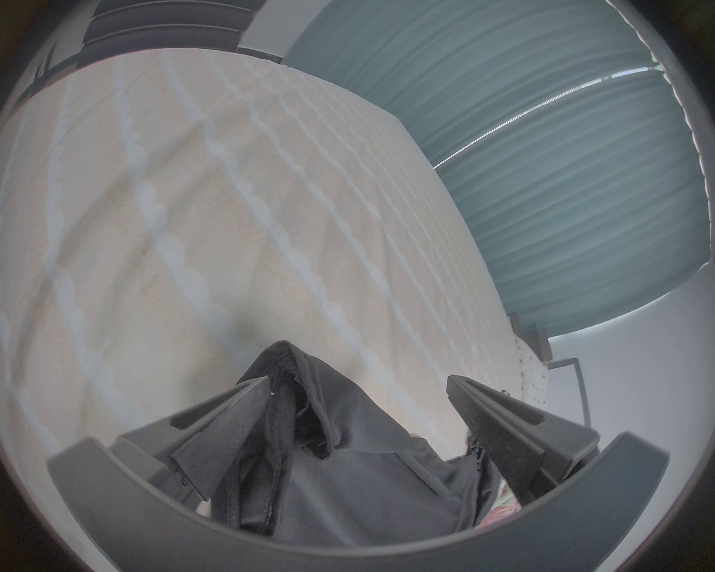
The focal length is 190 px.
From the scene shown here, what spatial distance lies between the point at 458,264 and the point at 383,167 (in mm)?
326

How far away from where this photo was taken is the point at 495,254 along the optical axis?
47.42 inches

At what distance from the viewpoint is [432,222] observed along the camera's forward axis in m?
0.456

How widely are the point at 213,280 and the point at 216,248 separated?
0.024 meters

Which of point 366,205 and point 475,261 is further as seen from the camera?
point 475,261

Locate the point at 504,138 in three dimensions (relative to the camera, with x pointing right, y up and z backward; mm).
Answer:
(880, 882, -792)

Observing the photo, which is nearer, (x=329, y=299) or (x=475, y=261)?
(x=329, y=299)

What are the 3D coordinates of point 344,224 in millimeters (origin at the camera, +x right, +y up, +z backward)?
(-14, 70, -213)

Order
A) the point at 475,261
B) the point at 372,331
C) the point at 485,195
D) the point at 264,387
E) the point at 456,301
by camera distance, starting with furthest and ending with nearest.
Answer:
the point at 485,195, the point at 475,261, the point at 456,301, the point at 372,331, the point at 264,387

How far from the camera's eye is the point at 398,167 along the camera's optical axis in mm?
440

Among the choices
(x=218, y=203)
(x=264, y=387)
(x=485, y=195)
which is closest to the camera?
(x=264, y=387)

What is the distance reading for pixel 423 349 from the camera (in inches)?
9.69

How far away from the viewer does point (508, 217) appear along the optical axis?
3.398ft

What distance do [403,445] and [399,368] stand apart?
8.1 centimetres

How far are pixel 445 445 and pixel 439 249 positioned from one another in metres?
0.386

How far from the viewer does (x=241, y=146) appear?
0.149 metres

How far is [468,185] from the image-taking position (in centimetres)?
106.8

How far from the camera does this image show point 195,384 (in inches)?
3.21

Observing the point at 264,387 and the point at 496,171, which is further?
the point at 496,171

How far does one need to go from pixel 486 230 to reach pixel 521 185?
0.383 m

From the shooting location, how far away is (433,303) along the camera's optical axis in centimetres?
30.6

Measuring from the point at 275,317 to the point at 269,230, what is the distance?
2.80 inches

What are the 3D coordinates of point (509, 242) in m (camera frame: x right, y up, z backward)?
(1.062, 0.305, -1.109)
